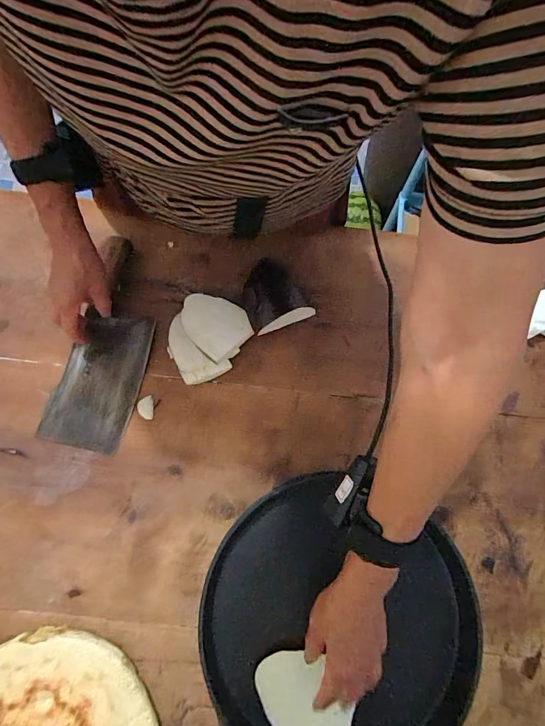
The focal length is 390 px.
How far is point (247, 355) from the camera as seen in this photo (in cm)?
56.4

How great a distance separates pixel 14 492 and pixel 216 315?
34.7cm

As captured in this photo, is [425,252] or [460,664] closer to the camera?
[425,252]

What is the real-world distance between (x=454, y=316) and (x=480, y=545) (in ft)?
1.348

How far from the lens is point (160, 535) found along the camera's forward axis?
1.629 feet

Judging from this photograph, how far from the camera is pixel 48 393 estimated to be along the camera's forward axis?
0.538 meters

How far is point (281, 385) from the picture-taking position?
1.828ft

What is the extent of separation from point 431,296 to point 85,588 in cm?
50.9

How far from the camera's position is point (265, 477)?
521 millimetres

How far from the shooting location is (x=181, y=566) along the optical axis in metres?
0.489

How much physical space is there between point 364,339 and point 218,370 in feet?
0.704

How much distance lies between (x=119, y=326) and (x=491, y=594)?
1.974 ft

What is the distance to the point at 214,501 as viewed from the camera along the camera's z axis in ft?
1.675

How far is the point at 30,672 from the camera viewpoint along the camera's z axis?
0.431 metres

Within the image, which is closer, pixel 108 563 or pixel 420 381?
pixel 420 381

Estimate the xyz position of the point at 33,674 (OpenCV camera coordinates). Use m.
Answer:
(-0.260, 0.339, 0.430)

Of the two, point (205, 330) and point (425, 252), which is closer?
point (425, 252)

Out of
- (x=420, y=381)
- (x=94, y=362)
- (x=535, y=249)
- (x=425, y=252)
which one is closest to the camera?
(x=535, y=249)

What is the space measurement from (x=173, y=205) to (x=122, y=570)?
1.418 feet

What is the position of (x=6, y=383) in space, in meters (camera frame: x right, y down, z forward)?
(-0.370, 0.028, 0.548)

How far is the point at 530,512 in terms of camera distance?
0.521 m

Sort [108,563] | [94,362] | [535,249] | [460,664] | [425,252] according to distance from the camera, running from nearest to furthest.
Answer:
[535,249] → [425,252] → [460,664] → [108,563] → [94,362]

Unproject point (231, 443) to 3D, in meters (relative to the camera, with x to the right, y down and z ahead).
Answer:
(-0.056, 0.108, 0.535)
